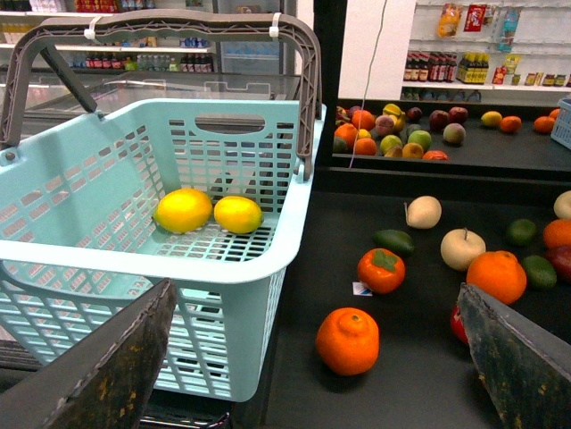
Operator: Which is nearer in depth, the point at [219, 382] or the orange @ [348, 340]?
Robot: point at [219, 382]
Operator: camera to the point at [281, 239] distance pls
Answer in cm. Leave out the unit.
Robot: 21.1
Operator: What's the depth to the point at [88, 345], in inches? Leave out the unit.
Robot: 2.8
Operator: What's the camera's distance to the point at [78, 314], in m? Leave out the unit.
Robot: 0.270
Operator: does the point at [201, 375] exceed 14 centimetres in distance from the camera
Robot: yes
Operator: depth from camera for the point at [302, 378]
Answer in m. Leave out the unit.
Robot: 0.515
